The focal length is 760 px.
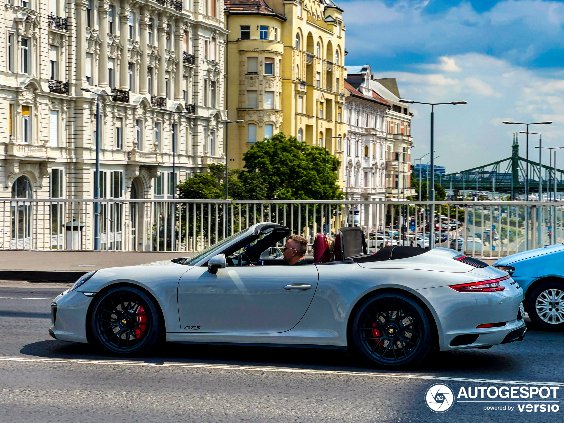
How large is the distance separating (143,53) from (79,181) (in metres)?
12.9

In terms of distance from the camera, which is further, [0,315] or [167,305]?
[0,315]

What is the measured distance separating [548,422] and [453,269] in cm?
171

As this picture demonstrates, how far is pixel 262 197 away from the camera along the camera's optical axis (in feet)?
210

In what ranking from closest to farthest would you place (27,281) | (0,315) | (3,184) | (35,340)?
1. (35,340)
2. (0,315)
3. (27,281)
4. (3,184)

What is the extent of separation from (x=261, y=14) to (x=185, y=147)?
19428 mm

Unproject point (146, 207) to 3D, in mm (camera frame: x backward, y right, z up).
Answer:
(-16000, -2872, 89)

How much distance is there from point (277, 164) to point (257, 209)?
172 feet

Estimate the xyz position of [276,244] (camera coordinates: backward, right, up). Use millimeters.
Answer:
(-7254, -54, -315)

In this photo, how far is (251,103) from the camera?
7712 cm

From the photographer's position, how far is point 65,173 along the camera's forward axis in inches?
1978

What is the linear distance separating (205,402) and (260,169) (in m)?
62.3

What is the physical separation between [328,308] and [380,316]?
1.41 ft

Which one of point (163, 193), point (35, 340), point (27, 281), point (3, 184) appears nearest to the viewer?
point (35, 340)

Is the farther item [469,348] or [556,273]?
[556,273]

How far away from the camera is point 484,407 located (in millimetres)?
5176

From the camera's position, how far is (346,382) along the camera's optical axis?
19.0ft

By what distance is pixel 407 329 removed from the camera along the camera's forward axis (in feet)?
20.0

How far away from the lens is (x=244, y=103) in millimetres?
76750

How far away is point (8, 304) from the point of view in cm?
1037

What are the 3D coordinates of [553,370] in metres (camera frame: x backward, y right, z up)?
(-6.30, 2.26, -1.33)

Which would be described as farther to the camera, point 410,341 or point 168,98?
point 168,98

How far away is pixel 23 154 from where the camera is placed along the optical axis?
44656 mm
